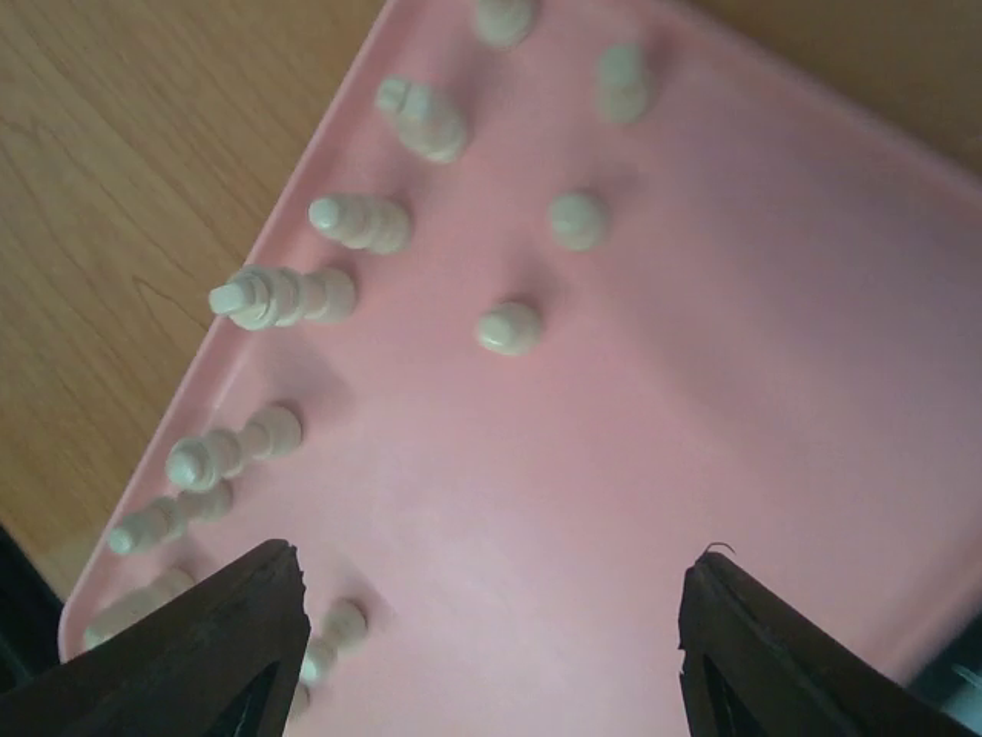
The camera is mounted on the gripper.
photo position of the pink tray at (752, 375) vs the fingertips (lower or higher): higher
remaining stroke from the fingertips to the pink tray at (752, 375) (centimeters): 8
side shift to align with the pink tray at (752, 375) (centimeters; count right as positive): +7
